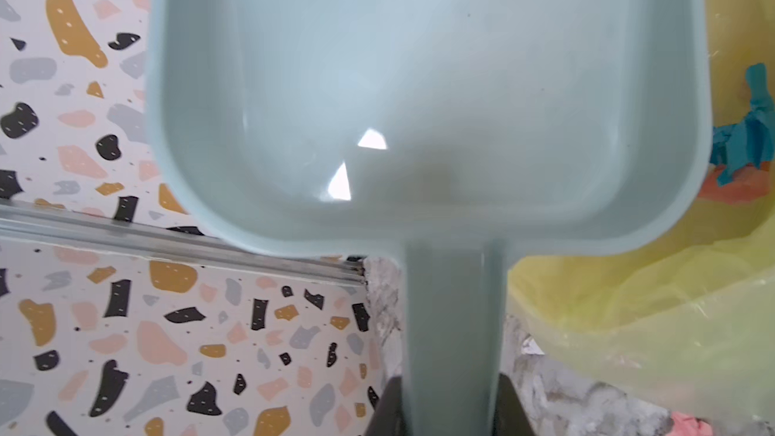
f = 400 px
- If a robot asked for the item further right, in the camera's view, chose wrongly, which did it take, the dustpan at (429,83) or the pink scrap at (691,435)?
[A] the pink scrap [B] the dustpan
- B
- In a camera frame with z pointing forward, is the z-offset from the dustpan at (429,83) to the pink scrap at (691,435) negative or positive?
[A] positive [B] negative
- A
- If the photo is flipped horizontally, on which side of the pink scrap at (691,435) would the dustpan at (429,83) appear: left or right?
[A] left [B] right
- B
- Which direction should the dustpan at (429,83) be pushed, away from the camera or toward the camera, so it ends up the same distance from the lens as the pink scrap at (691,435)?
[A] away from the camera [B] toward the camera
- A
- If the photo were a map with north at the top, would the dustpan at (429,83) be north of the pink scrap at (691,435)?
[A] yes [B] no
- A
